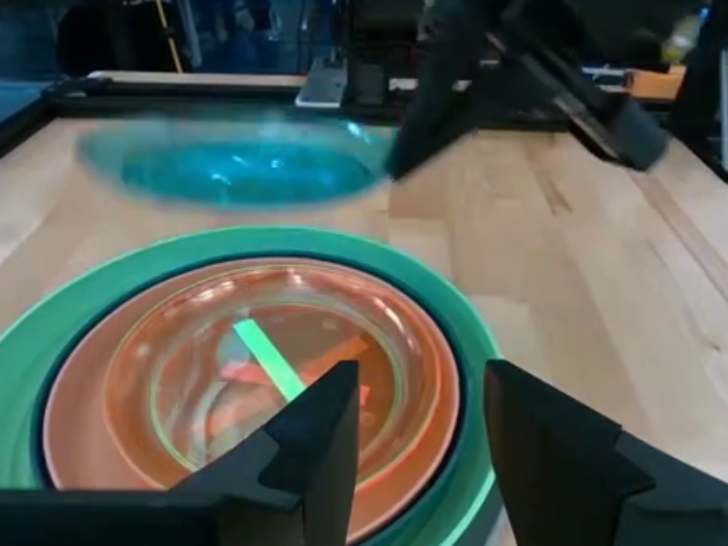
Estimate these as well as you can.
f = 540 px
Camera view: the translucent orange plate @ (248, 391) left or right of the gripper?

left

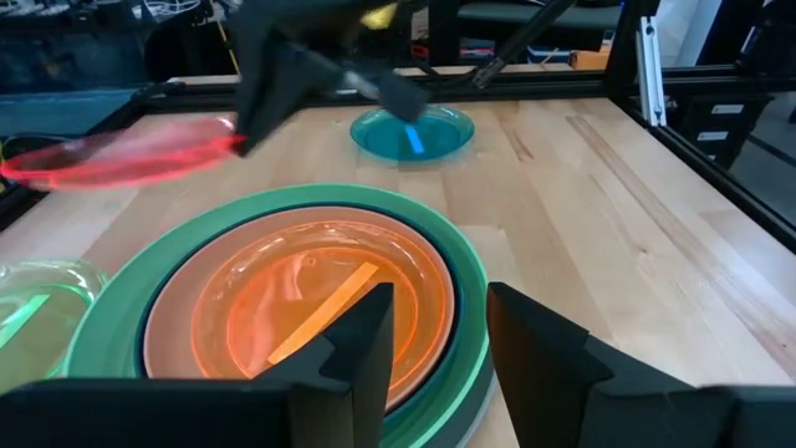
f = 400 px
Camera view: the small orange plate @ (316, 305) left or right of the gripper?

left

